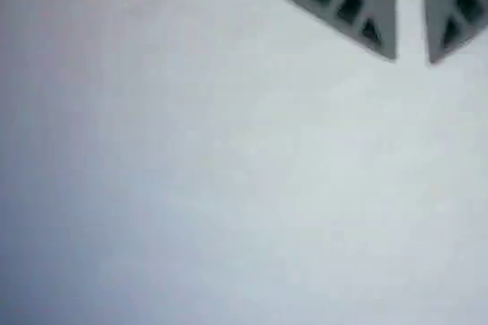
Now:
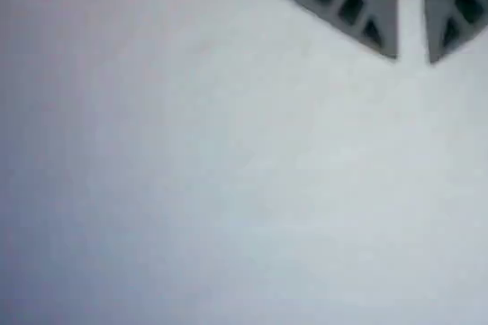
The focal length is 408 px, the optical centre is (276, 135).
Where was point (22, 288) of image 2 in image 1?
[39, 234]
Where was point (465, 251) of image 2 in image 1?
[477, 298]
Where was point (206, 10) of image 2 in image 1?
[271, 3]
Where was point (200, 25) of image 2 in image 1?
[262, 16]
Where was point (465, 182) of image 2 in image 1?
out of view
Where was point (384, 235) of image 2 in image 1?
[404, 265]
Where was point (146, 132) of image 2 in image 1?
[190, 108]
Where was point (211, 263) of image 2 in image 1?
[232, 252]
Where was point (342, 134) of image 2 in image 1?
[381, 157]
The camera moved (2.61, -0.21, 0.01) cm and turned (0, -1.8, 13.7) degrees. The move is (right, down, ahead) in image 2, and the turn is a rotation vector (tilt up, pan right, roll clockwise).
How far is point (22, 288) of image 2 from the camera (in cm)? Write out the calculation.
Same point in image 1: (39, 234)
Lens distortion: small
Corrected for the turn = (39, 234) rotated by (0, 1.8, -13.7) degrees = (85, 283)
Shift in x = 85 - 22 = 63 px
Pixels from centre = 85 - 276 = -191 px
Depth = (focal length * move right - pixels from centre * move ahead) / shift = (408 * 2.61 - (-191) * 0.01) / 63 = (1064.88 - (-1.91)) / 63 = 1066.79 / 63 = 16.9 cm
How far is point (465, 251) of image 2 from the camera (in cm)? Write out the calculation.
Same point in image 1: (477, 298)
Lens distortion: small
Corrected for the turn = (477, 298) rotated by (0, 1.8, -13.7) degrees = (527, 246)
Shift in x = 527 - 465 = 62 px
Pixels from centre = 527 - 276 = 251 px
Depth = (focal length * move right - pixels from centre * move ahead) / shift = (408 * 2.61 - 251 * 0.01) / 62 = (1064.88 - 2.51) / 62 = 1062.37 / 62 = 17.1 cm
